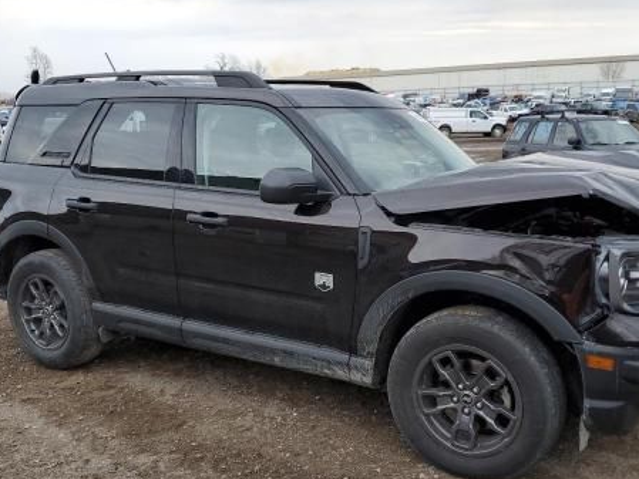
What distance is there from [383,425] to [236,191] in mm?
1588

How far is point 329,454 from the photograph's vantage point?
3881 mm

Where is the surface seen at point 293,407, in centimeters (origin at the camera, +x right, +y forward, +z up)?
(-16, 449, -103)

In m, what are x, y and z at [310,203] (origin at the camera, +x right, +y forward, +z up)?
(-0.04, 3.86, 0.18)

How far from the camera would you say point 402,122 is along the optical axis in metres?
4.64

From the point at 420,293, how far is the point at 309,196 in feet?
2.44

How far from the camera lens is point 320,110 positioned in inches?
168

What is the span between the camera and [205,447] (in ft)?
13.1

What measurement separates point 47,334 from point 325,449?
2379 millimetres

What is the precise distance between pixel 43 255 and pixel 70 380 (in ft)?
2.87

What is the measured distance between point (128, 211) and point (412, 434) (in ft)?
7.35

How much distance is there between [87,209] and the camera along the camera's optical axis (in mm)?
4875

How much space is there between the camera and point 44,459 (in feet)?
12.8

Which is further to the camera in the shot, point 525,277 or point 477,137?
point 477,137

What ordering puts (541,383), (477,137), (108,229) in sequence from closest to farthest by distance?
(541,383), (108,229), (477,137)

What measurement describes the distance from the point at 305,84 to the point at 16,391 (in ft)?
8.96

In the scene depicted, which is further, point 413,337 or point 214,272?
point 214,272

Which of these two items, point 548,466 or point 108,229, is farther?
point 108,229

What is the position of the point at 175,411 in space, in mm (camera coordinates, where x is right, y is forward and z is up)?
(-873, 4499, -1047)

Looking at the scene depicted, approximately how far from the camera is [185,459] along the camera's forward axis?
3.85 m

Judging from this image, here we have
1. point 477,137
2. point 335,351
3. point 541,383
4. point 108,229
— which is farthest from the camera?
point 477,137

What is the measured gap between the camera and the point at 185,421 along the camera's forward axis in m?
4.35

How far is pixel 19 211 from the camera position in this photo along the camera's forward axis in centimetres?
527
